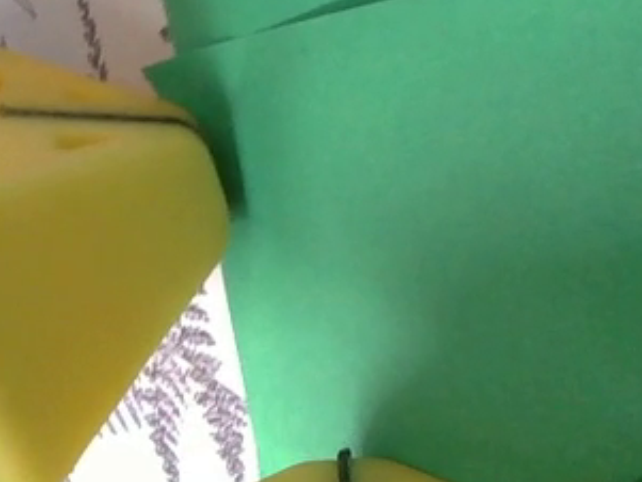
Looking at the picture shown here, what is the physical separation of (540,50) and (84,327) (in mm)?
49

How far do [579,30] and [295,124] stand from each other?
0.110ft

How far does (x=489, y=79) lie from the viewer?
0.068 m

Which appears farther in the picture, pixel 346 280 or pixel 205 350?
pixel 205 350

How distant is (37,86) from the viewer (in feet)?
0.316

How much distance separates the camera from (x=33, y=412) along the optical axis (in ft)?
0.253

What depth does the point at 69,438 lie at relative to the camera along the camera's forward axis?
81mm

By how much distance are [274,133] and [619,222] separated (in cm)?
3.9

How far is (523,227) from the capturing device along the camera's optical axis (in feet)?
0.229

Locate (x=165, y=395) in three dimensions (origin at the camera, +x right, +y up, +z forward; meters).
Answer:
(-0.023, -0.023, 0.126)

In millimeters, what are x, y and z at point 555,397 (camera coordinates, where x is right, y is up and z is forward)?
(20, -14, 73)

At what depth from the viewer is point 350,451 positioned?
0.096 metres

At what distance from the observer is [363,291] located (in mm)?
86

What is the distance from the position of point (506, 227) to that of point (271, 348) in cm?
4.0

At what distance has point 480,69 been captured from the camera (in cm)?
6.8

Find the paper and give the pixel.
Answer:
(606, 163)

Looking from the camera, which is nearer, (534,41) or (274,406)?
(534,41)
